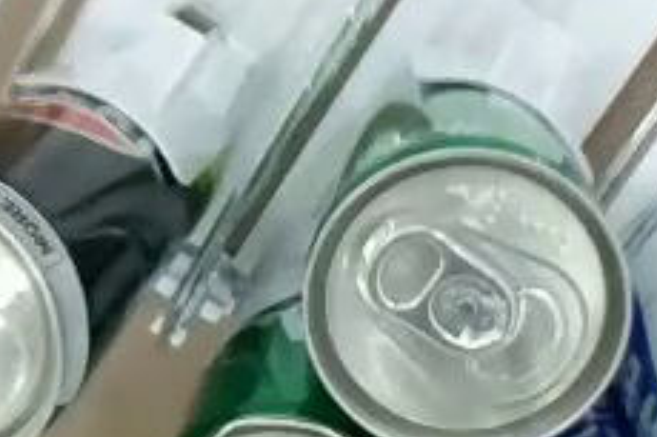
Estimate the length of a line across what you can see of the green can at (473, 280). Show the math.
Actual size ≈ 5.1 cm
Endpoints: (330, 213), (624, 352)
Size in pixels = sqrt((624 - 330)^2 + (352 - 213)^2) = 325 px
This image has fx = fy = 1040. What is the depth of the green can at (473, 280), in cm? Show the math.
Depth = focal length * actual size / size in pixels = 1040 * 5.1 / 325 = 16.3 cm
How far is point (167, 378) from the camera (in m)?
0.32
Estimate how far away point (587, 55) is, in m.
0.27
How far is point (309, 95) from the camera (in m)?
0.28
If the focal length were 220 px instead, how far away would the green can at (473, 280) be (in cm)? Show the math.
Depth = focal length * actual size / size in pixels = 220 * 5.1 / 325 = 3.5 cm
